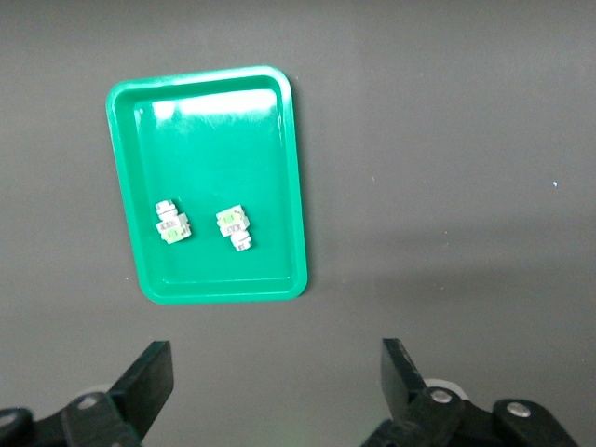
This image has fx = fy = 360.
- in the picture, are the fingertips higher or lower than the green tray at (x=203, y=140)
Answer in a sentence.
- In the picture, the fingertips appear lower than the green tray at (x=203, y=140).
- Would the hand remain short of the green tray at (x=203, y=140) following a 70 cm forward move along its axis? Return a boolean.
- False
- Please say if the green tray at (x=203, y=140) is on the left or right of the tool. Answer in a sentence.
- Measured against the claw, the green tray at (x=203, y=140) lies left.
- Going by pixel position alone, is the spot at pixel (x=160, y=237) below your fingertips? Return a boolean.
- False.
